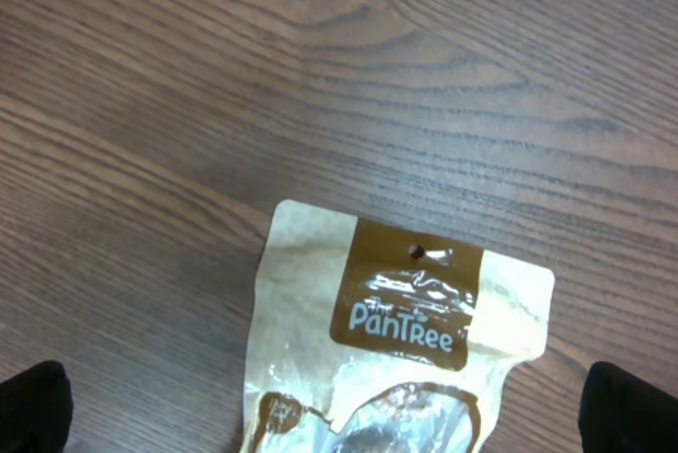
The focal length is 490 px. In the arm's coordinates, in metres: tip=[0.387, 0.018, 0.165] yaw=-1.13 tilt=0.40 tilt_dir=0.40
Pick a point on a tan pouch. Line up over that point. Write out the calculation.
Tan pouch: at (399, 322)
Going straight down, the gripper lands at: (311, 264)
Offset right in the image ≈ 0.043 m
Offset up in the image ≈ -0.028 m
Image right, in the arm's axes = (cos(yaw), sin(yaw)) = (cos(-1.13), sin(-1.13)) = (0.427, -0.904)
Image up, in the arm's axes = (-sin(yaw), cos(yaw)) = (0.904, 0.427)
Move = offset right * image right + offset up * image up = 0.043 * (0.427, -0.904) + (-0.028) * (0.904, 0.427) = (-0.007, -0.051) m
New position = tip + move = (0.387, 0.018) + (-0.007, -0.051) = (0.380, -0.033) m
Length of the move = sqrt((-0.007)^2 + (-0.051)^2) = 0.051 m
Already lined up (within 0.02 m)? 0.051 >= 0.02, so no
